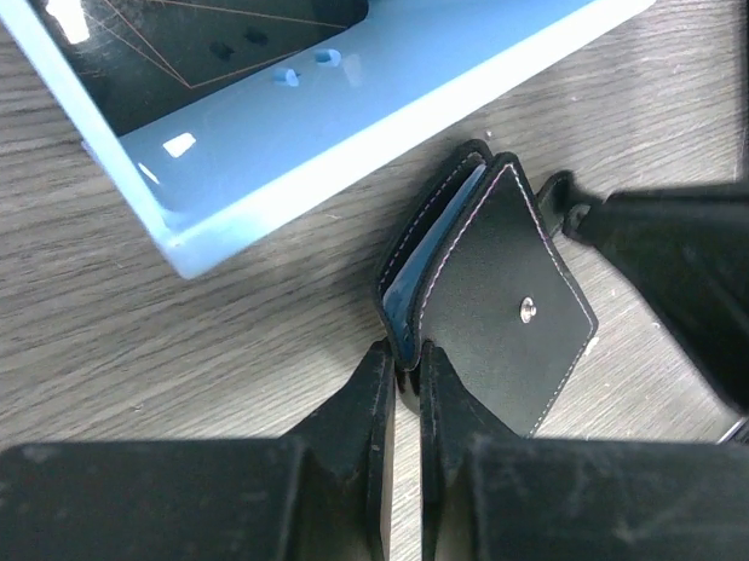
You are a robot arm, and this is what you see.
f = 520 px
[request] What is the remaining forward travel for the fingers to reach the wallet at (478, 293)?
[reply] approx. 1.6 cm
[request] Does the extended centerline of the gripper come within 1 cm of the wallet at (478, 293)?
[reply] no
